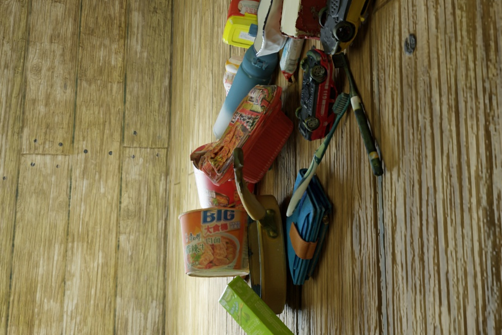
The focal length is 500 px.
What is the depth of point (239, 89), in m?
0.935
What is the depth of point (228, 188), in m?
0.958
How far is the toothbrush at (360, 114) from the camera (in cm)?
58.5
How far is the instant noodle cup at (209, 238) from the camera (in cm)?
95.2
